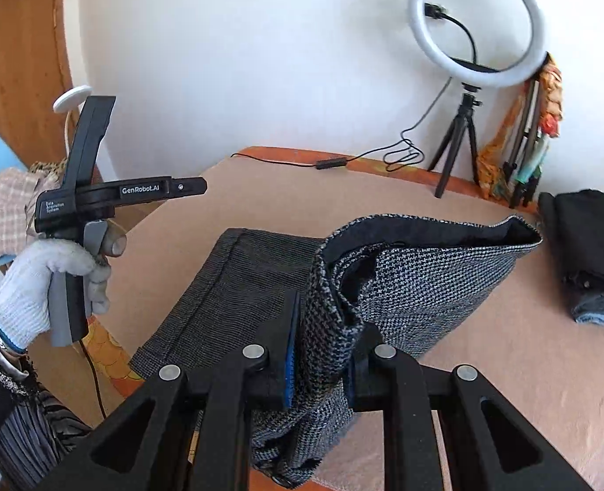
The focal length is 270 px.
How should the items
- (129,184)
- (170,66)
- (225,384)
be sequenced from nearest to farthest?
(225,384)
(129,184)
(170,66)

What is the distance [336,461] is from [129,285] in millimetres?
368

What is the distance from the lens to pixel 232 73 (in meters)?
0.633

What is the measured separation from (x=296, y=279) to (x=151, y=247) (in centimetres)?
27.8

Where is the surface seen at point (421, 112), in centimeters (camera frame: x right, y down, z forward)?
(24.3, -26.9, 46.6)

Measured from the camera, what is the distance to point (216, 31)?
55.2 cm

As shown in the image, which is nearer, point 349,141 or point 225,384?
point 225,384

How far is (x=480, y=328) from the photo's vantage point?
25.6 cm

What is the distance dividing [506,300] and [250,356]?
1.134 feet

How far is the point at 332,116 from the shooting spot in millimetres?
581

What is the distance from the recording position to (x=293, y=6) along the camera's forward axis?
434mm

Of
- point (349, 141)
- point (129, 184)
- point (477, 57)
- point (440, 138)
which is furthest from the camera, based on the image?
point (349, 141)

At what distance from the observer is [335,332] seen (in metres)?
0.078

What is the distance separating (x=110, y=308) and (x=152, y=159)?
3.498ft

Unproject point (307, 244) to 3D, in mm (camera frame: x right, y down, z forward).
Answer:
(7, -1, 356)

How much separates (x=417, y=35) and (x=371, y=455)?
1.833ft

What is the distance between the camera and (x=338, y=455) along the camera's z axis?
7.33 inches

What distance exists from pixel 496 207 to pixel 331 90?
0.431 meters

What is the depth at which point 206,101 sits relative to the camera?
742mm

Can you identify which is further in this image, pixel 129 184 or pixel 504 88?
pixel 504 88

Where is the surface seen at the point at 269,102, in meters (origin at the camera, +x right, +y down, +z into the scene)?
(-0.089, -0.376, 0.641)

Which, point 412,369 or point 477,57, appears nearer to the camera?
point 412,369

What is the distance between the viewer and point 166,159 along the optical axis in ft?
3.518
